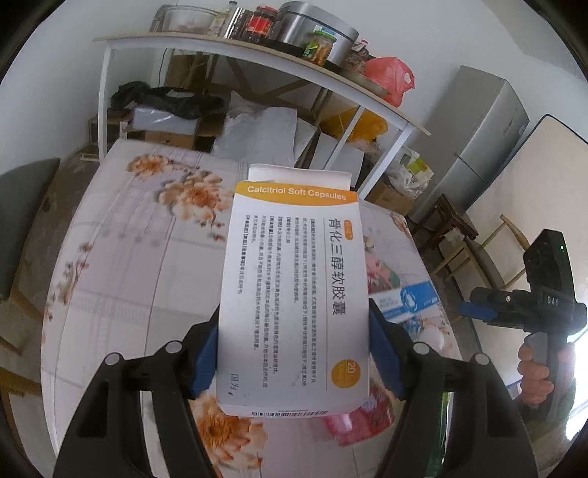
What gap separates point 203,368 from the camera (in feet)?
0.23

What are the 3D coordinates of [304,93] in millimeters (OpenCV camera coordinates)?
(81, -1159, 1415)

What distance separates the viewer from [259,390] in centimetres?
8.2

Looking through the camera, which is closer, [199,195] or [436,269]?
[199,195]

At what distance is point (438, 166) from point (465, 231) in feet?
2.07

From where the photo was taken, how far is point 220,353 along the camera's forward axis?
85 mm

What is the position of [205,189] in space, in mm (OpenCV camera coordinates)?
(-143, -96, 339)

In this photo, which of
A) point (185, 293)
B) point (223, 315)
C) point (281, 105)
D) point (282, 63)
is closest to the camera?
point (223, 315)

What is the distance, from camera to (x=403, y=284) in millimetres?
377

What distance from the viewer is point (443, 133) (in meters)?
1.43

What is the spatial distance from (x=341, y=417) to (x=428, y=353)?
0.425 feet

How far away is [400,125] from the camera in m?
0.60

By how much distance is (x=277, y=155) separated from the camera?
116.1 cm

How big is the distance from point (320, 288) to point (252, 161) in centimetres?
114.4

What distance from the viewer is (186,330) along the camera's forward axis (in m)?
0.19

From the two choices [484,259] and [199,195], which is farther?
[484,259]

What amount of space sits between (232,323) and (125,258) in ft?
0.66
